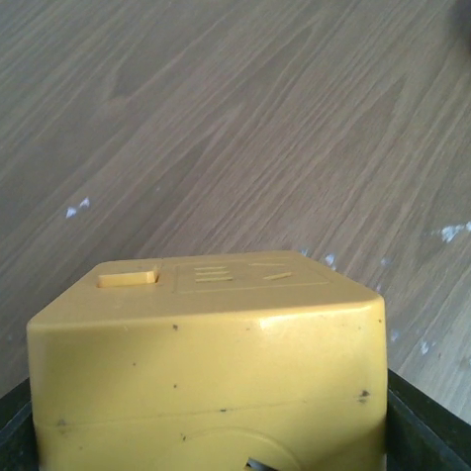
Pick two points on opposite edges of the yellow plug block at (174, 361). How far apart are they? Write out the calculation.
True span ≈ 5.7 cm
Edges: (28, 361), (386, 361)
Span in pixels = 386 - 28 = 358 px
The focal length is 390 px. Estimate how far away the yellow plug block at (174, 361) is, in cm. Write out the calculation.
Distance = focal length × true span / span in pixels = 390 × 5.7 / 358 = 6.2 cm
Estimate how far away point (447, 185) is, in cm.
22.4
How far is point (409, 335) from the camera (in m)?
0.20
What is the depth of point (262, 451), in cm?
6.1
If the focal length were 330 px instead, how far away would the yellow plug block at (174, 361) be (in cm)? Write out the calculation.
Distance = focal length × true span / span in pixels = 330 × 5.7 / 358 = 5.3 cm
